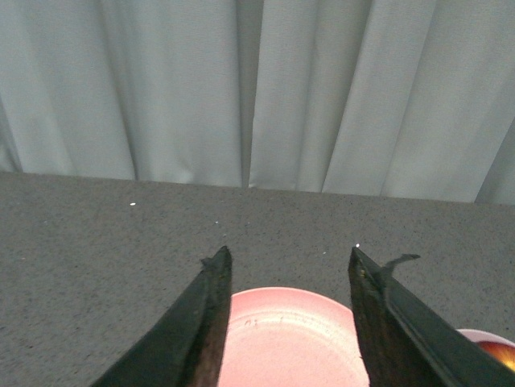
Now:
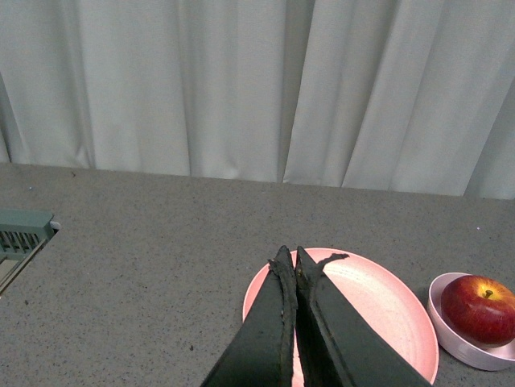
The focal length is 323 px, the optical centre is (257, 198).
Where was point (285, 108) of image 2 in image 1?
[244, 94]
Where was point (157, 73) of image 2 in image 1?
[74, 50]
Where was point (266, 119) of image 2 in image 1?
[221, 109]
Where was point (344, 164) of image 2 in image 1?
[323, 165]
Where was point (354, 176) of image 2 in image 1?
[337, 179]
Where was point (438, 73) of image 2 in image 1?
[444, 44]
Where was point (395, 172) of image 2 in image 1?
[388, 174]
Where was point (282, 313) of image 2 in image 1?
on the gripper
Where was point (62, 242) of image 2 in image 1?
out of view
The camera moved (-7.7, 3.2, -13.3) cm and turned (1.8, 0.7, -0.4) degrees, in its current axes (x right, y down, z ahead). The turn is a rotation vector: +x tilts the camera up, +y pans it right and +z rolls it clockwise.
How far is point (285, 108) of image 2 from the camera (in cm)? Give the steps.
Match in image 1: (244, 94)
Lens distortion: small
Without the rotation = (244, 94) rotated by (-1.8, -0.7, 0.4) degrees = (241, 105)
Parallax in x = 241 − 285 = -44 px
Pixels from centre = 241 − 257 = -16 px
Depth = (focal length × move right − pixels from centre × move ahead) ÷ parallax = (323 × (-7.7) − (-16) × (-13.3)) ÷ (-44) = (-2487.1 − 212.8) ÷ (-44) = -2699.9 ÷ (-44) = 61.4 cm
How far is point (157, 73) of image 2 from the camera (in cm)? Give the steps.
Match in image 1: (74, 50)
Lens distortion: small
Without the rotation = (74, 50) rotated by (-1.8, -0.7, 0.4) degrees = (72, 60)
Parallax in x = 72 − 157 = -85 px
Pixels from centre = 72 − 257 = -185 px
Depth = (focal length × move right − pixels from centre × move ahead) ÷ parallax = (323 × (-7.7) − (-185) × (-13.3)) ÷ (-85) = (-2487.1 − 2460.5) ÷ (-85) = -4947.6 ÷ (-85) = 58.2 cm
